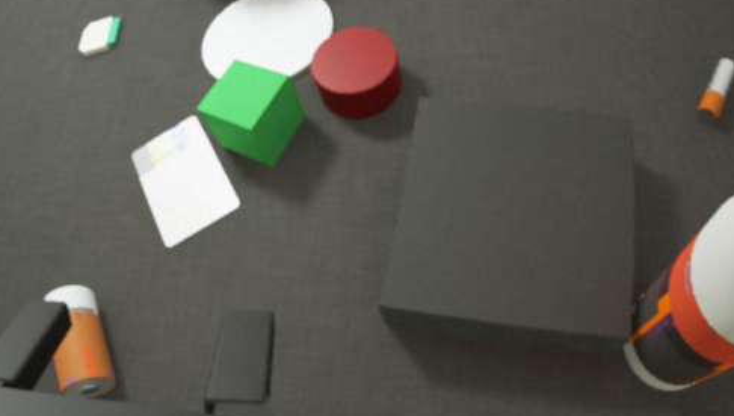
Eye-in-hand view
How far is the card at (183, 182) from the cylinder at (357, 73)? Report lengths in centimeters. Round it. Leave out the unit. 13
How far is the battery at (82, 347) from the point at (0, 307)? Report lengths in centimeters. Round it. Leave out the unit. 11
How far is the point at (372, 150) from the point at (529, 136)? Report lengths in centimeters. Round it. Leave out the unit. 10
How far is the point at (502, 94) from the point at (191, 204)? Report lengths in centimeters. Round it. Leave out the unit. 21
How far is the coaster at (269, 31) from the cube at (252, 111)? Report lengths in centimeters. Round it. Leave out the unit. 11
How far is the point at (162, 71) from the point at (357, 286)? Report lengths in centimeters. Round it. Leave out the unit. 24
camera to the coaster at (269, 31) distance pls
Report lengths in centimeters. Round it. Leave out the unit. 40
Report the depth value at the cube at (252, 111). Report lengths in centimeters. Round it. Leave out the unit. 32
